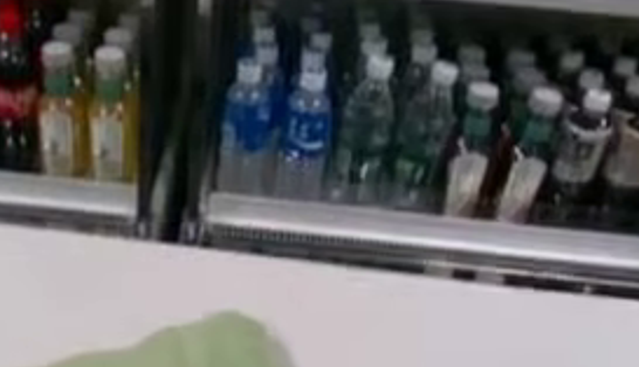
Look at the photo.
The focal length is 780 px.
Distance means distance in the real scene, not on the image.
How far apart, point to point, are the point at (270, 298) and the point at (462, 33)?
97.4cm.
Camera distance of the point at (115, 181)?
107.0cm.
Is the point at (462, 33) less than 300cm from the camera?
Yes.
How far from the camera would you say the point at (270, 298) is?
29.3cm.
I want to know how far the point at (253, 122) is from the camera.
103.9cm.
